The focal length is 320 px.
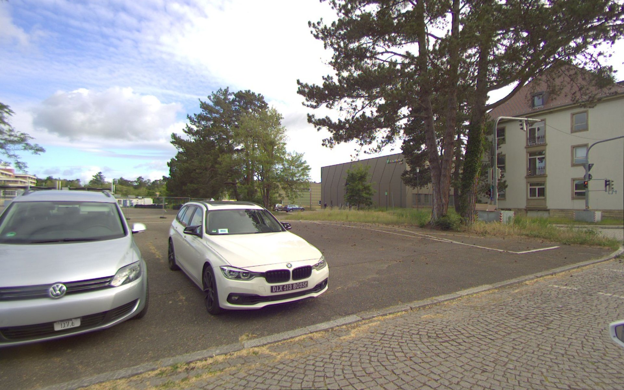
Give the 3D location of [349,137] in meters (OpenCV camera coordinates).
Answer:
(1.59, -2.62, 14.54)

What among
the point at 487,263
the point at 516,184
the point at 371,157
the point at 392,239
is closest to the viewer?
the point at 487,263

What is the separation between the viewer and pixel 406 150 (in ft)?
146

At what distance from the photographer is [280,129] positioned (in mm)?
41662

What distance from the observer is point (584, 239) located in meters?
11.4

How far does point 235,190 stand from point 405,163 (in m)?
29.3

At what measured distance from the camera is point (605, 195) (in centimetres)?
3242

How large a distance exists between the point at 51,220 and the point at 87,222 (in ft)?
3.88

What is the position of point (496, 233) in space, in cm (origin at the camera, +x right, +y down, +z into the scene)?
(777, 148, 1368)

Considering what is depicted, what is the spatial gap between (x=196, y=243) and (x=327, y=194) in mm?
70712

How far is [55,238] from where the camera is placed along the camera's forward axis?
12.6ft

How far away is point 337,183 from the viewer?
237 feet

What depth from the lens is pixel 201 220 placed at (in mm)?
5337

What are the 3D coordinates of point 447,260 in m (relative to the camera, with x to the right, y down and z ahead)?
(3.38, 1.54, 8.16)

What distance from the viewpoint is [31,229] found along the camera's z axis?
4.73m

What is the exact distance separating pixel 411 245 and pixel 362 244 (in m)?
1.62

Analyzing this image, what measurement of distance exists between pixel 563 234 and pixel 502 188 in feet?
107

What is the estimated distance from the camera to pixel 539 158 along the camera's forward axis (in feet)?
136

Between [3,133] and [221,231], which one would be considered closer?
[221,231]

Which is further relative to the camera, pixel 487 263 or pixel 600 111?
pixel 600 111

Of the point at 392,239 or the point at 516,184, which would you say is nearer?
the point at 392,239

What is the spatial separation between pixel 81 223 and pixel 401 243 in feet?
28.3

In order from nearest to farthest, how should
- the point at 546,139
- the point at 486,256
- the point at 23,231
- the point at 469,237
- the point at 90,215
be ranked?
the point at 23,231 < the point at 90,215 < the point at 486,256 < the point at 469,237 < the point at 546,139
